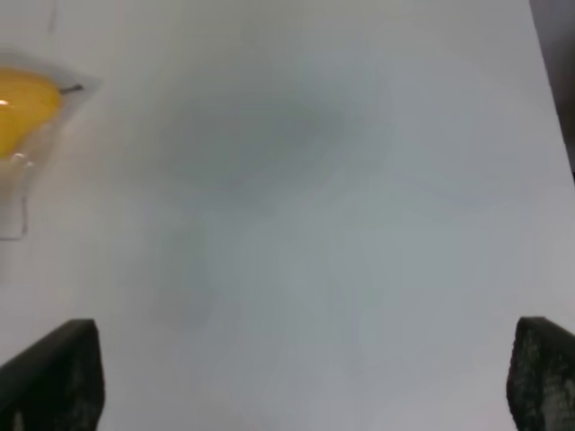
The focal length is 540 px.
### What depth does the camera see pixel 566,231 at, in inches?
15.9 inches

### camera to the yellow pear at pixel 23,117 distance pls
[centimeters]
38.0 centimeters

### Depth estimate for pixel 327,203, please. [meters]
0.403 meters

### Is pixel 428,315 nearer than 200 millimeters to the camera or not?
No

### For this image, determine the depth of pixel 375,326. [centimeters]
37.0 centimeters

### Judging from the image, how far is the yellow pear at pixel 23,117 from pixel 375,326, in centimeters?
28.2 centimeters

